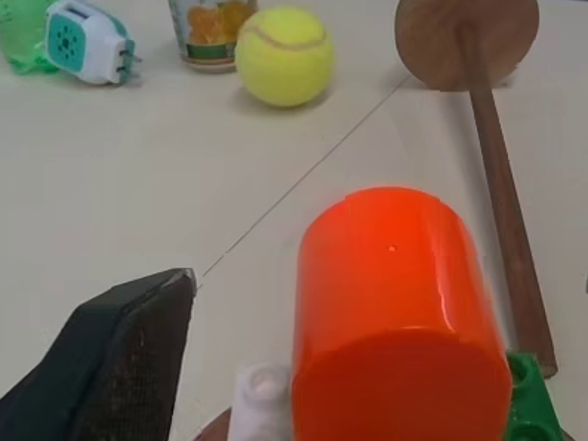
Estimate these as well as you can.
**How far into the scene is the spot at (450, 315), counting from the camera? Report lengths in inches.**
2.9 inches.

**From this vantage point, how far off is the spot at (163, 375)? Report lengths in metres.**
0.087 metres.

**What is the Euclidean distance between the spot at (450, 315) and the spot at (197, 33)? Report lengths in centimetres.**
38.8 centimetres.

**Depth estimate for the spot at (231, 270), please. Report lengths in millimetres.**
274 millimetres.

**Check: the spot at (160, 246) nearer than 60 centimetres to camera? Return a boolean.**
True

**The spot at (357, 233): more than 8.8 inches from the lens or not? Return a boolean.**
False

